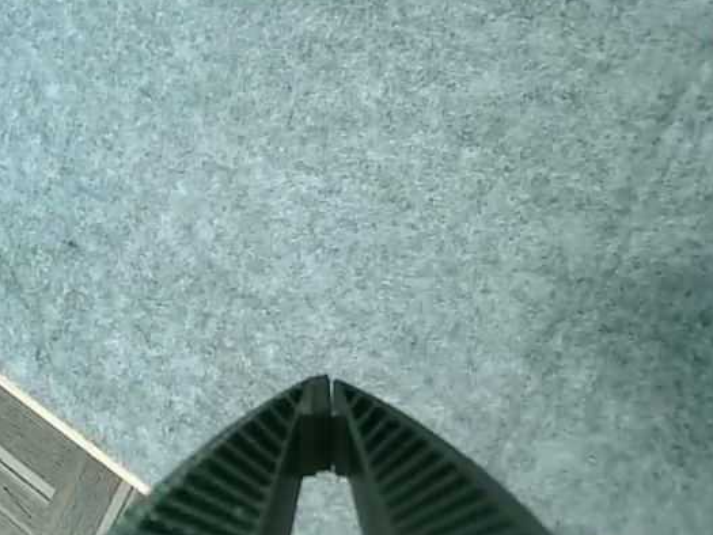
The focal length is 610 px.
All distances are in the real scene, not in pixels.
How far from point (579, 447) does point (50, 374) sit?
9.64 inches

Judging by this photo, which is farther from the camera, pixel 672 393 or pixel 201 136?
pixel 201 136

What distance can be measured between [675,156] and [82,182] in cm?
26.4

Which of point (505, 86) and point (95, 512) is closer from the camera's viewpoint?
point (505, 86)

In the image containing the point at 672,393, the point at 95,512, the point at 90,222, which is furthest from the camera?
the point at 95,512

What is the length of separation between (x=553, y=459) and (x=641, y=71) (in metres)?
0.146

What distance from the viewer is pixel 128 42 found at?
0.304 meters

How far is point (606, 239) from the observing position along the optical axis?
0.225 m

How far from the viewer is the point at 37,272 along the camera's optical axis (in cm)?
31.1

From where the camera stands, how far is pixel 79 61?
0.313m

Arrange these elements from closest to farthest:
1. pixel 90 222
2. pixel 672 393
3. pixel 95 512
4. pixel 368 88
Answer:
pixel 672 393, pixel 368 88, pixel 90 222, pixel 95 512

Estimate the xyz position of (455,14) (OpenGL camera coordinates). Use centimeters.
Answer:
(4.0, 10.2, -25.2)

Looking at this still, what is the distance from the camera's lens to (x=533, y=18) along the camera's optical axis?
24.1 cm

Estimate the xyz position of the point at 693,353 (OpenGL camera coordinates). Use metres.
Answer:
(0.117, -0.030, -0.211)

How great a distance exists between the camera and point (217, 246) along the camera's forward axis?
0.915 ft

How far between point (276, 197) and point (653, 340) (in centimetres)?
16.1

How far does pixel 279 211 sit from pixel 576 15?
0.141 metres

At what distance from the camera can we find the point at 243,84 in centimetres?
28.1

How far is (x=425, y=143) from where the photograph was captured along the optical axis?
251 millimetres

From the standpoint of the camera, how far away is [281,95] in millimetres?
275

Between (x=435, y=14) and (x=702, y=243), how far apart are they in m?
0.136

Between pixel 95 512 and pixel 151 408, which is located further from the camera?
pixel 95 512

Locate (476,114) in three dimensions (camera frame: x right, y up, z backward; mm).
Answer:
(47, 61, -245)
